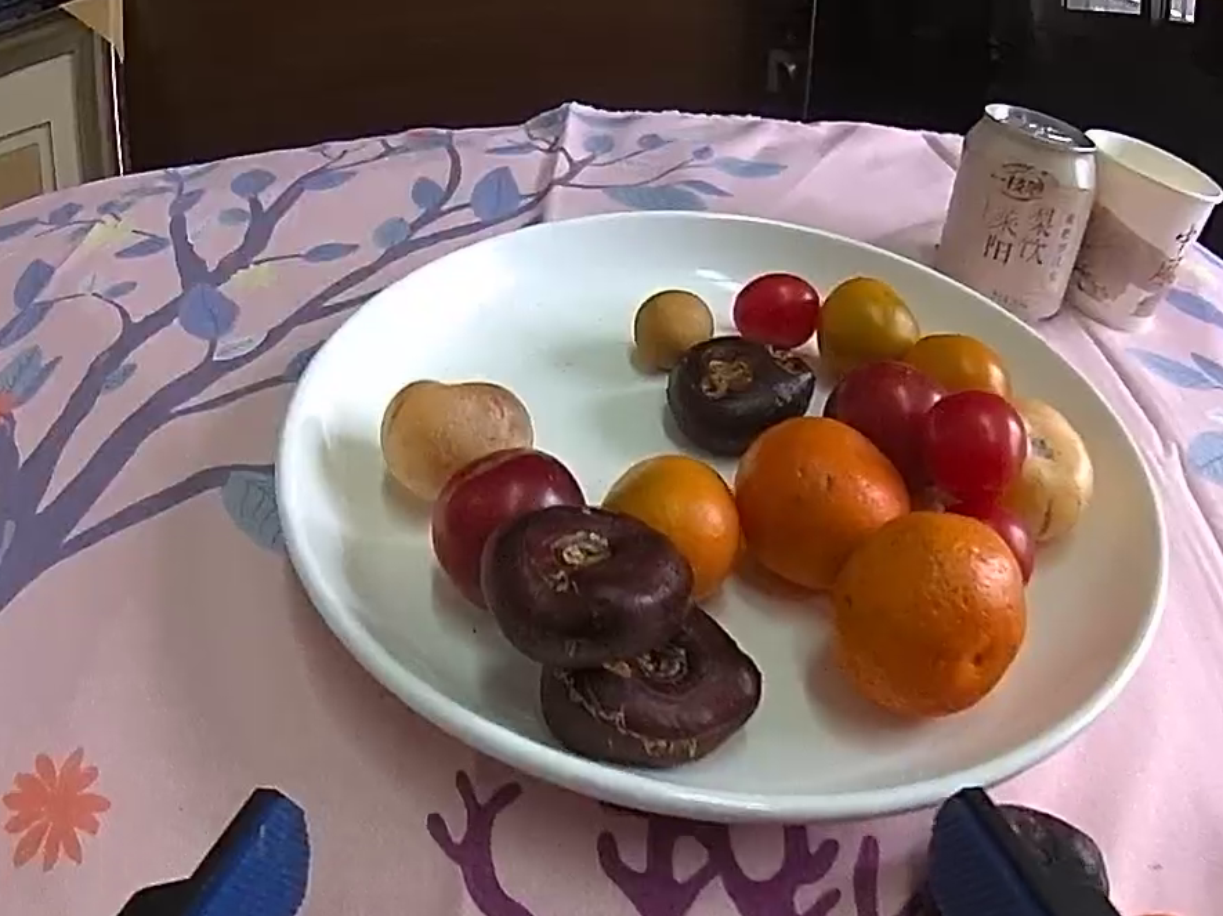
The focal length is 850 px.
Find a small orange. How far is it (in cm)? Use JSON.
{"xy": [817, 491], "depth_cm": 19.8}
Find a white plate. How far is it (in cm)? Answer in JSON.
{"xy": [532, 310], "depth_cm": 29.8}
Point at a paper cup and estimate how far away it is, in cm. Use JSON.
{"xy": [1154, 203], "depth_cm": 29.8}
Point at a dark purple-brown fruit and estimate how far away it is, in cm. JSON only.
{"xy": [664, 709], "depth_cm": 16.9}
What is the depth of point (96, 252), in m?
0.362
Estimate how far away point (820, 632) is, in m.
0.213
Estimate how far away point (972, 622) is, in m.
0.167
